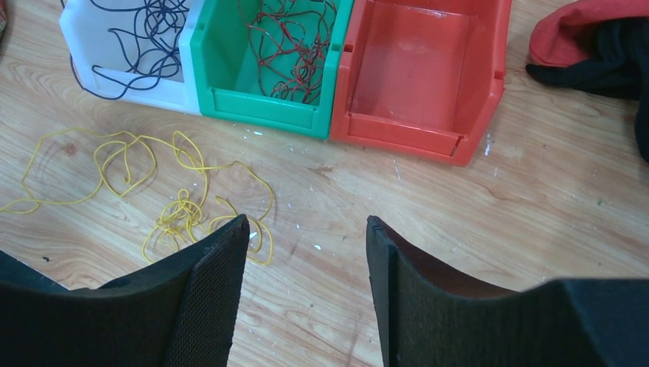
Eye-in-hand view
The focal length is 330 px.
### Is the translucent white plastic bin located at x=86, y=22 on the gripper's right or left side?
left

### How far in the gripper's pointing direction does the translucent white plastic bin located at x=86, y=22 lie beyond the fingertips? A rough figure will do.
21 cm

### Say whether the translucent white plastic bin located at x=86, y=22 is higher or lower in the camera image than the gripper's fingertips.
higher

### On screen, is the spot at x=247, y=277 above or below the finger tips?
below

